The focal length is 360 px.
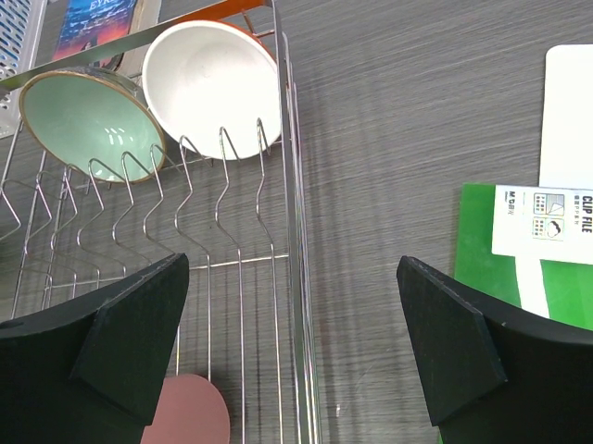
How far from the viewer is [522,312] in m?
0.09

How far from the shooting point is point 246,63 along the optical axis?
267 mm

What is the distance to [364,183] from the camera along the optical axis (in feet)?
1.05

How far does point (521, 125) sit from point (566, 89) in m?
0.04

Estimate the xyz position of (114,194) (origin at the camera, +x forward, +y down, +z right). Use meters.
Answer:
(0.410, -0.031, -0.208)

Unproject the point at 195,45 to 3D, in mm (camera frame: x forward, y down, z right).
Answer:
(264, -129, -75)

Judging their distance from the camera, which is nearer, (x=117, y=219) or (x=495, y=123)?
(x=495, y=123)

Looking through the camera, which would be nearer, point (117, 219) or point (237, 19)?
point (117, 219)

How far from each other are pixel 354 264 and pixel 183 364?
0.579ft

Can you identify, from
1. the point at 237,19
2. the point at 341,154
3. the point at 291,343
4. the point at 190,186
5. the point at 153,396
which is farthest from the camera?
the point at 237,19

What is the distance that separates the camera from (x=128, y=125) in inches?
13.19

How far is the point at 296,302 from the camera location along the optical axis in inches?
8.03

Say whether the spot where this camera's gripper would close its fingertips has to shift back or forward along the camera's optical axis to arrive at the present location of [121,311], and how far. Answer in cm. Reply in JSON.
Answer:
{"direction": "back", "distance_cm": 5.5}

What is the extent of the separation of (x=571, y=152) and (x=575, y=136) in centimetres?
1.4

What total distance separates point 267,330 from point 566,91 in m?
0.31

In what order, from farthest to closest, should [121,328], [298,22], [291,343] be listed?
[298,22] > [291,343] > [121,328]

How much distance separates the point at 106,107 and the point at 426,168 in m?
0.28

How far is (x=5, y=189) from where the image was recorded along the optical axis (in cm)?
47.3

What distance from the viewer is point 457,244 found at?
0.27 metres

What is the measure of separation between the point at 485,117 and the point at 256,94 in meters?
0.19

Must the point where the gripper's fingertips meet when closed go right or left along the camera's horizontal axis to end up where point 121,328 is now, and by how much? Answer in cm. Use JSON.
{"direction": "left", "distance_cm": 4.3}

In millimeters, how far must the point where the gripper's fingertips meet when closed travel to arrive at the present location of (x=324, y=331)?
163

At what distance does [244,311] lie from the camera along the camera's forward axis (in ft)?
1.05

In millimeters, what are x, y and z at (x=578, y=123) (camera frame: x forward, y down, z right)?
(279, -76, 218)

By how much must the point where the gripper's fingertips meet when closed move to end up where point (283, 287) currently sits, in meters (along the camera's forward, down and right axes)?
(0.166, 0.039, -0.010)

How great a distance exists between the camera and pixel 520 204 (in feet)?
0.86

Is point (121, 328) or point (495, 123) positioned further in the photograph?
point (495, 123)
